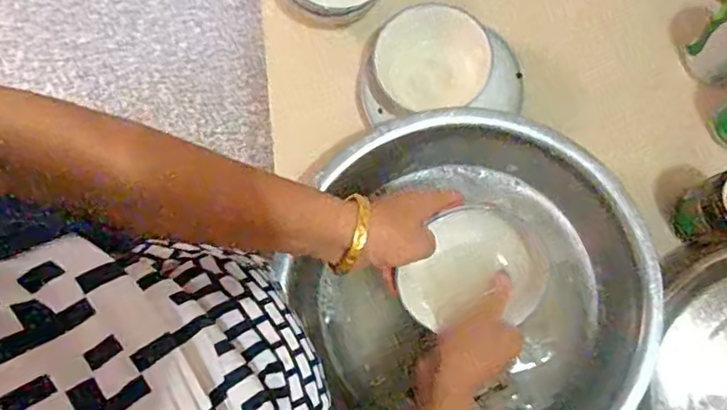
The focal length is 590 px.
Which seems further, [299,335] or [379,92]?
[379,92]

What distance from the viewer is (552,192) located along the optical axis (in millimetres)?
603

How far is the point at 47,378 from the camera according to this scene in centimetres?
20.3

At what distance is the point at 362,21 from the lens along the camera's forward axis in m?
0.69

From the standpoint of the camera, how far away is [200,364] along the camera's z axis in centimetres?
30.7

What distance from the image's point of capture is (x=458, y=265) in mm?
497

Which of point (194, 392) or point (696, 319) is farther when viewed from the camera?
point (696, 319)

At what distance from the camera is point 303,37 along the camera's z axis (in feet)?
2.26

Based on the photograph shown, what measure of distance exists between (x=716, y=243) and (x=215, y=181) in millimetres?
487

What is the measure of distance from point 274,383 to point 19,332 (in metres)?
0.21

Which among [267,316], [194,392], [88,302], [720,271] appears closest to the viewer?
[88,302]

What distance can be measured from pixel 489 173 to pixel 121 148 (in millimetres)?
390

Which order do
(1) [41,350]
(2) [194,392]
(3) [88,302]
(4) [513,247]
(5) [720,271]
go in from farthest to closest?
1. (5) [720,271]
2. (4) [513,247]
3. (2) [194,392]
4. (3) [88,302]
5. (1) [41,350]

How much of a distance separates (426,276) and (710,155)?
1.243 ft

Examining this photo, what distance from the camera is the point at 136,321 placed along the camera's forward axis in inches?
9.59

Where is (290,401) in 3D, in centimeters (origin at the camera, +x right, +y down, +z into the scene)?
(-4.9, 13.3, 39.8)

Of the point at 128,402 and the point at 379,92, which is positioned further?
the point at 379,92

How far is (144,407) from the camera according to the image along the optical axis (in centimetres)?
22.3

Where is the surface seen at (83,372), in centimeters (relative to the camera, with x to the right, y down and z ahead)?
(-9.6, 5.8, 21.1)

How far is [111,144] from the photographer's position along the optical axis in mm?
323

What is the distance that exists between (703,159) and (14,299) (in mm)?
659

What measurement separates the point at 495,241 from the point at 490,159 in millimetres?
137

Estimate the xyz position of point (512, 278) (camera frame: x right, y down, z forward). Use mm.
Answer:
(128, 63, 491)
